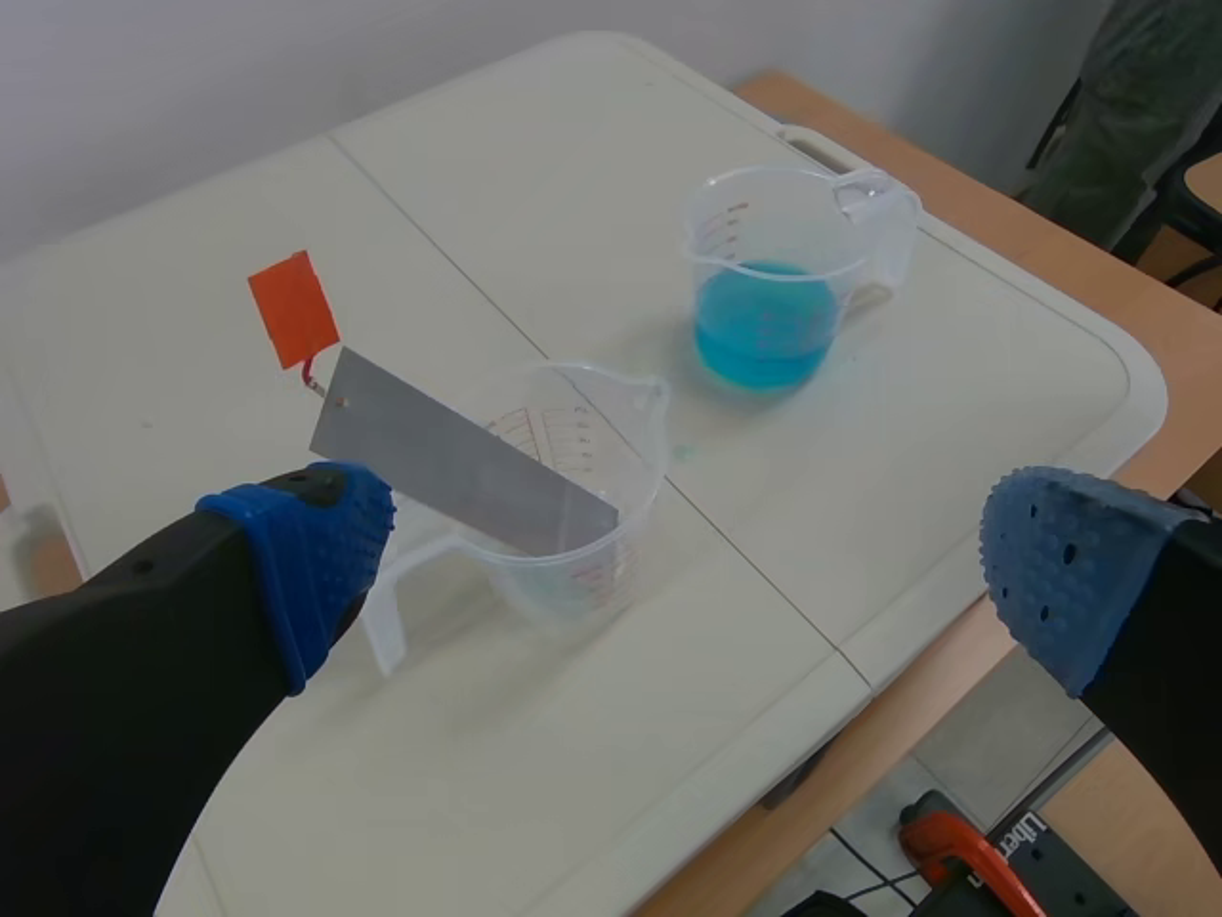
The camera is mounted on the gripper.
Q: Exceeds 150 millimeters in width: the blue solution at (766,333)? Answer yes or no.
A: no
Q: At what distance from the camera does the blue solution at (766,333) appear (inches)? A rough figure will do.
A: 15
